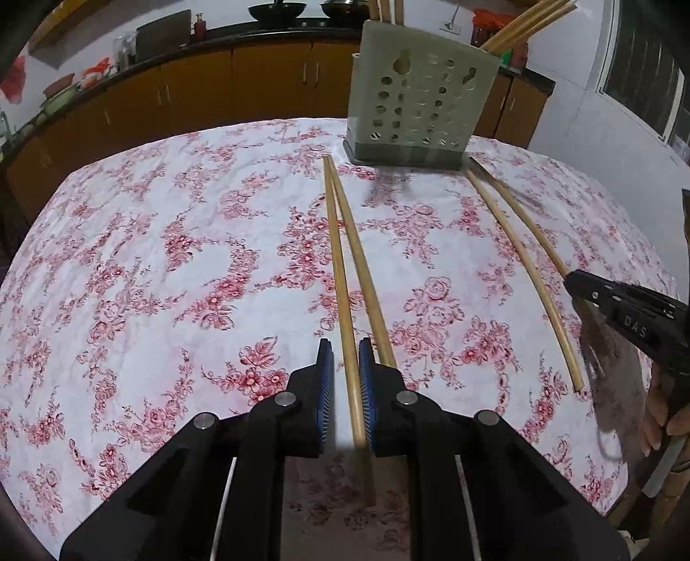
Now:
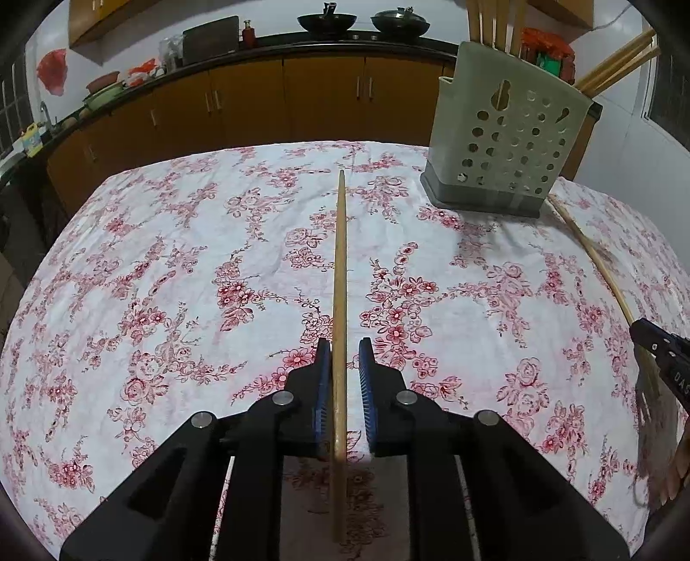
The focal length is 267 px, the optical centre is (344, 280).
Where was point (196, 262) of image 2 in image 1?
[148, 225]
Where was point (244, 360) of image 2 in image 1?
[185, 290]
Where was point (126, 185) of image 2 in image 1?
[87, 177]
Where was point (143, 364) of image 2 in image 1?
[106, 309]
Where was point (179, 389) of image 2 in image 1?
[133, 322]
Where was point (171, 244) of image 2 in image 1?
[128, 216]
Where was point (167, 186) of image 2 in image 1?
[123, 172]
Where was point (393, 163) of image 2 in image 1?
[320, 133]
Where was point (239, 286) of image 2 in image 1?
[183, 237]
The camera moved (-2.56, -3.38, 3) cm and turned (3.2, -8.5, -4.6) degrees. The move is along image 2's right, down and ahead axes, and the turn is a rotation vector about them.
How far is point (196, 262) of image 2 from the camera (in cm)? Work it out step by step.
Same point in image 1: (148, 225)
Lens distortion: too large to triangulate
Depth by eye ≈ 17.0 cm
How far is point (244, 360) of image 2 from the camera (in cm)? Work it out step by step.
Same point in image 1: (185, 290)
Lens distortion: too large to triangulate
Depth by eye ≈ 12.8 cm
